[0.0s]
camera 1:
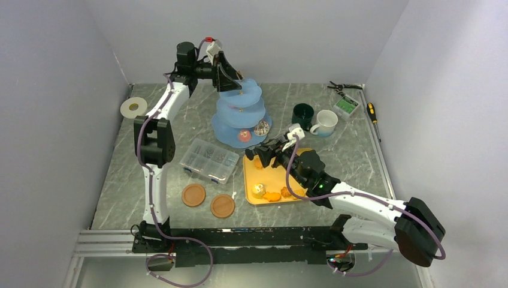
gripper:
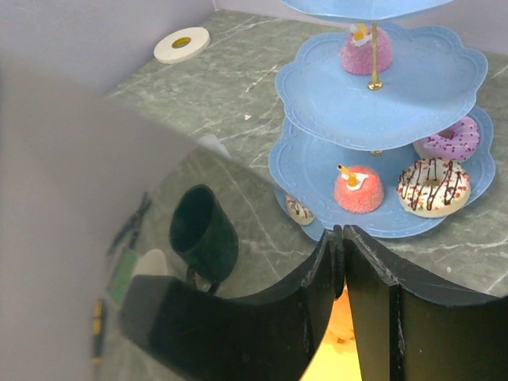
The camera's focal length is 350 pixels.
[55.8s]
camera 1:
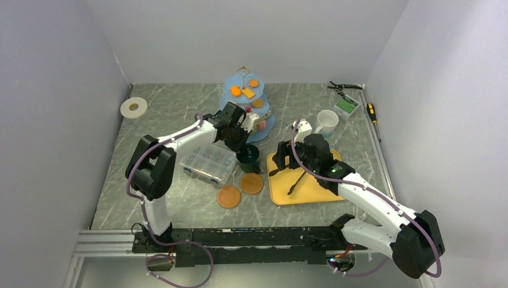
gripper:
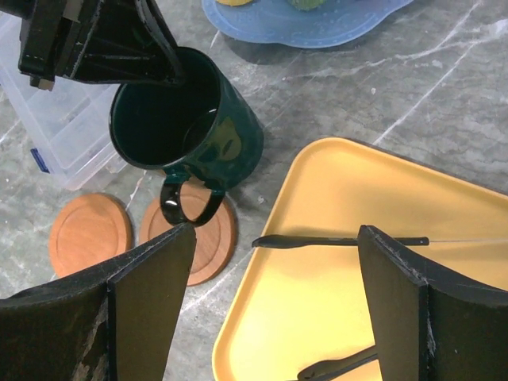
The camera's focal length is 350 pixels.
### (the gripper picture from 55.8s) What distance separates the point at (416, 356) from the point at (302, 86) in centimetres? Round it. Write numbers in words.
twenty-six centimetres

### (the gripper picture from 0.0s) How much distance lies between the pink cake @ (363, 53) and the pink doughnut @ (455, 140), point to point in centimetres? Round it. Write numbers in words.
fourteen centimetres

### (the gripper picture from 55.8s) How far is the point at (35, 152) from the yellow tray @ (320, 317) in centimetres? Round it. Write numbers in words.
twenty-nine centimetres

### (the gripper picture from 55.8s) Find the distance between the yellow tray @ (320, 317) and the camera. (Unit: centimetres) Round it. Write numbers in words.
twenty-six centimetres

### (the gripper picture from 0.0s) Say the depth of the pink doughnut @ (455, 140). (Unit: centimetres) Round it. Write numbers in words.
thirty-five centimetres

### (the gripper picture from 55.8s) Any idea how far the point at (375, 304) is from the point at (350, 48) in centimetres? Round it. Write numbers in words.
twenty-four centimetres

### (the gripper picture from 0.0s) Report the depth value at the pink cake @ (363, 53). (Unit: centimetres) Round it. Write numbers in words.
thirty-five centimetres

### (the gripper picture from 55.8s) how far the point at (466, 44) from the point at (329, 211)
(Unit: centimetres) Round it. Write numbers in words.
seventeen centimetres

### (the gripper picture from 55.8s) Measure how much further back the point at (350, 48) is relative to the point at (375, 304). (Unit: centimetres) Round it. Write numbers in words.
eighteen centimetres

